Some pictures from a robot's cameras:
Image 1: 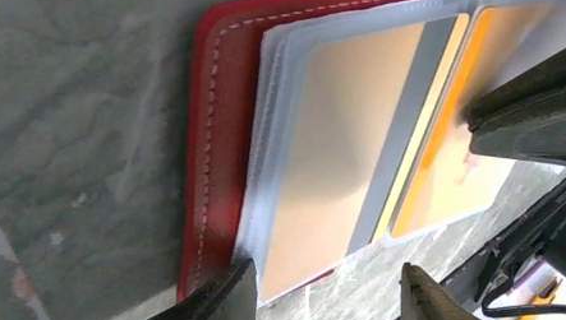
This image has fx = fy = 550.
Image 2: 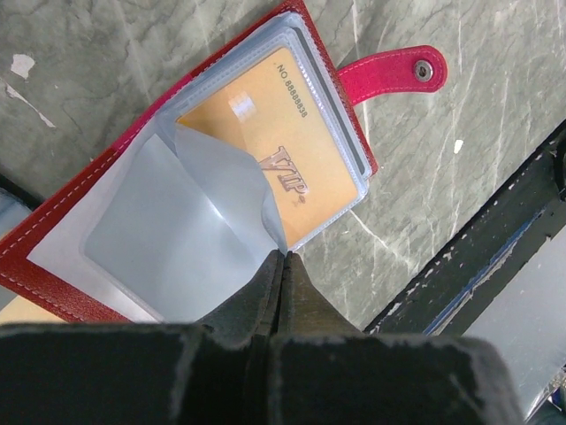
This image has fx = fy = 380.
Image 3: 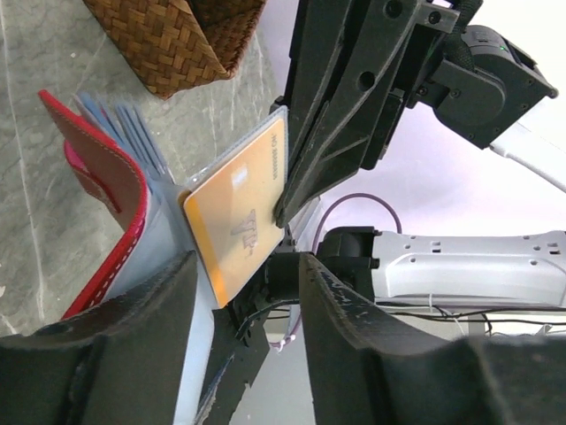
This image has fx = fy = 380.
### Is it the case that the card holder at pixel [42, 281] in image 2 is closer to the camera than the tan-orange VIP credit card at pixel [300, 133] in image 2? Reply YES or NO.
YES

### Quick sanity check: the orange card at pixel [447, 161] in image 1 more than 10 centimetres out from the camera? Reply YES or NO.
YES

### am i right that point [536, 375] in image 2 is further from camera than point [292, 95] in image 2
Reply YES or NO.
YES

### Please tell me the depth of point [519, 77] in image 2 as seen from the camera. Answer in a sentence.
The depth of point [519, 77] in image 2 is 26.3 centimetres.

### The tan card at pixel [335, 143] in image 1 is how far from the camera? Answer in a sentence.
Measured from the camera, the tan card at pixel [335, 143] in image 1 is 13.7 centimetres away.

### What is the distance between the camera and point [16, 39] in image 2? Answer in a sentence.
The distance between the camera and point [16, 39] in image 2 comes out to 12.9 centimetres.

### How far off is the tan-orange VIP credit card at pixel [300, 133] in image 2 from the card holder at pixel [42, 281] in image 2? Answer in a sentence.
As the crow flies, the card holder at pixel [42, 281] in image 2 to the tan-orange VIP credit card at pixel [300, 133] in image 2 is 11.7 centimetres.

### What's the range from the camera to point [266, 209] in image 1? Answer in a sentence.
The depth of point [266, 209] in image 1 is 13.7 centimetres.

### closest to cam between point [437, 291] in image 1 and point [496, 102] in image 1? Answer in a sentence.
Between point [437, 291] in image 1 and point [496, 102] in image 1, the lens is nearest to point [437, 291] in image 1.

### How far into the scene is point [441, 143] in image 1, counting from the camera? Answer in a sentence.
Seen from the camera, point [441, 143] in image 1 lies at a depth of 17.2 centimetres.

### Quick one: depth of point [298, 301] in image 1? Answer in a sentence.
The estimated depth of point [298, 301] in image 1 from the camera is 20.4 centimetres.

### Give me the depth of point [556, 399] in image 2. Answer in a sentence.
The depth of point [556, 399] in image 2 is 70.2 centimetres.

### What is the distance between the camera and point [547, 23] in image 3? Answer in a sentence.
Judging by eye, point [547, 23] in image 3 is 52.7 centimetres from the camera.

